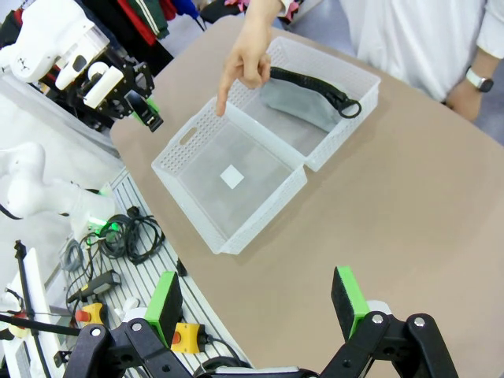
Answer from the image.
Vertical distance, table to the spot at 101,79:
0.314 m
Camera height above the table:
0.471 m
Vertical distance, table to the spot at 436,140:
0.000 m
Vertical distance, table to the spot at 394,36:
0.061 m
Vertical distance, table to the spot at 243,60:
0.183 m
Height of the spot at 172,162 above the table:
0.040 m
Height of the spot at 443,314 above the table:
0.000 m
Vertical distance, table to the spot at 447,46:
0.061 m
